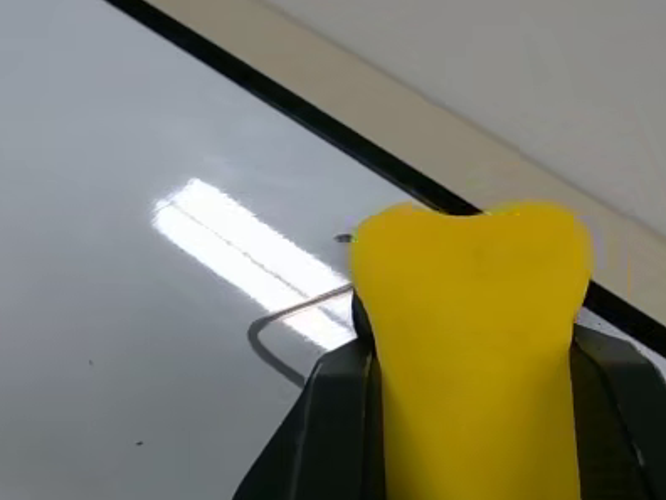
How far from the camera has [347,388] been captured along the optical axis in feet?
0.256

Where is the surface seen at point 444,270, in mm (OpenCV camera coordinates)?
(17, 3, 97)

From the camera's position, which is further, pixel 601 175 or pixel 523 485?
pixel 601 175

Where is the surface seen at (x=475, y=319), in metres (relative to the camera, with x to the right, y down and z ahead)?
(0.020, 0.010, 0.093)

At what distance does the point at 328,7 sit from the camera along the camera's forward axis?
135 millimetres

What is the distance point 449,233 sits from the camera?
100 mm

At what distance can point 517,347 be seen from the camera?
0.091m

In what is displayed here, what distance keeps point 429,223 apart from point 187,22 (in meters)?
0.067

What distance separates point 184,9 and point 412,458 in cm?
9.7

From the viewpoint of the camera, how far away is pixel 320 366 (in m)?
0.086

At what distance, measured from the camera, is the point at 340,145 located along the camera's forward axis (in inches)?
4.88

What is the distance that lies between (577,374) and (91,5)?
115 mm

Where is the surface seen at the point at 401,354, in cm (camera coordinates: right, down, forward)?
(1.0, 1.4, 9.1)

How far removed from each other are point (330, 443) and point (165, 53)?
91 millimetres

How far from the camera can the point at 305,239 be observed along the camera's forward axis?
0.119 m

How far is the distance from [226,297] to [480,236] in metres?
0.046

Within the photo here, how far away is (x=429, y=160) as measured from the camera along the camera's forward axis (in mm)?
122

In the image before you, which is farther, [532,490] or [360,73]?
[360,73]

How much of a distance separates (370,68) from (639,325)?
68mm

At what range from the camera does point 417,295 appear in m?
0.095
